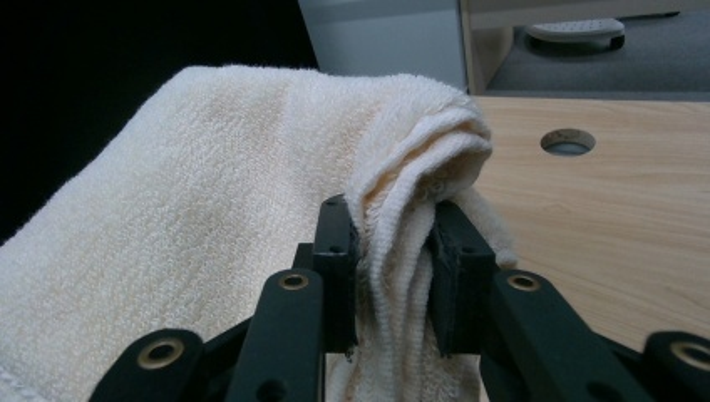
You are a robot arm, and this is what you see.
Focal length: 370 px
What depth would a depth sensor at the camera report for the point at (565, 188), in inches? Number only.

12.9

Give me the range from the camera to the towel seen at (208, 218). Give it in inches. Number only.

4.9

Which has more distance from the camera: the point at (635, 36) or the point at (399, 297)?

point at (635, 36)

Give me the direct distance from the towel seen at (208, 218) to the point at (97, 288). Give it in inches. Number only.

1.5

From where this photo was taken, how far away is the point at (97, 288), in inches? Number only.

4.3

